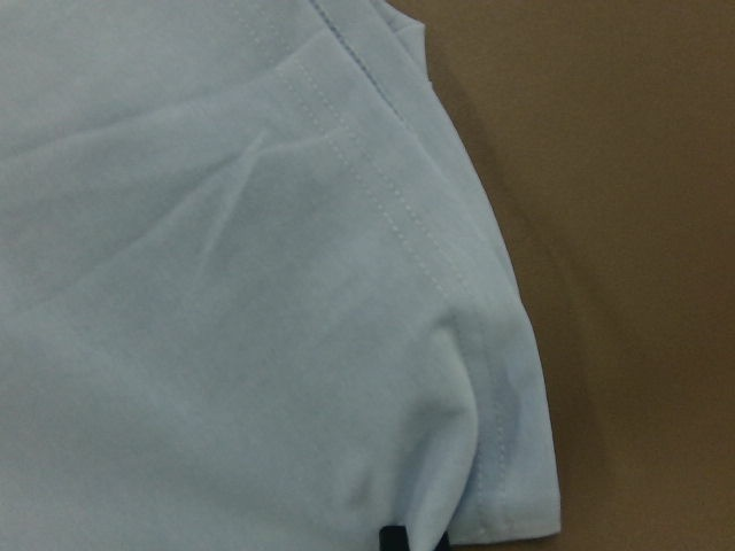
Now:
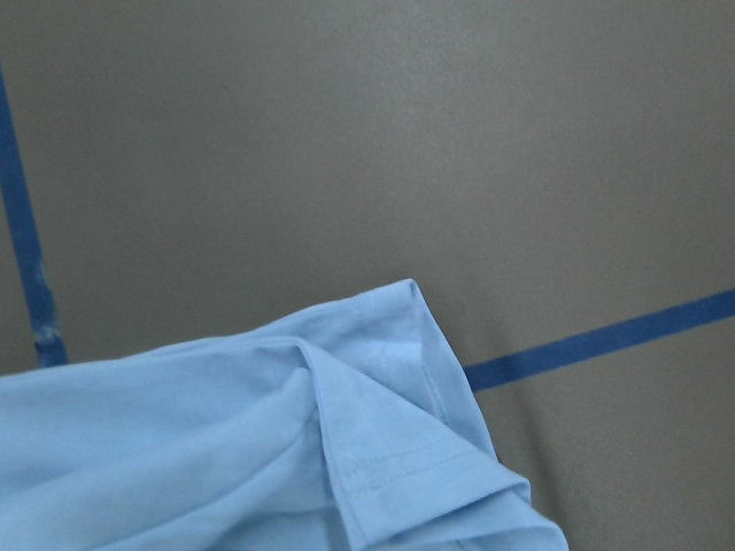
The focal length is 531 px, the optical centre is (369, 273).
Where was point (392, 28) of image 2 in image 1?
out of view
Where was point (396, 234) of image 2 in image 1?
out of view
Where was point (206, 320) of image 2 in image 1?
out of view
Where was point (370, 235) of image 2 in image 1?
out of view
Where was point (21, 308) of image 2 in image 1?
out of view
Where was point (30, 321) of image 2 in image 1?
out of view
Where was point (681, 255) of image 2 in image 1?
out of view
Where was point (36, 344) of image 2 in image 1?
out of view
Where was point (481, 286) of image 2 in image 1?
out of view
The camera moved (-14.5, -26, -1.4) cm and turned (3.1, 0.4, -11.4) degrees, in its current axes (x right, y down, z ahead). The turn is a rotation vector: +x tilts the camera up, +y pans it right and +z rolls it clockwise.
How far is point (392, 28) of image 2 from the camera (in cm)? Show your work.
In image 1: out of view, so can't triangulate
Estimated depth ≈ 21.4 cm
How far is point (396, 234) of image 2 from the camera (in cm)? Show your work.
In image 1: out of view, so can't triangulate
Estimated depth ≈ 20.5 cm
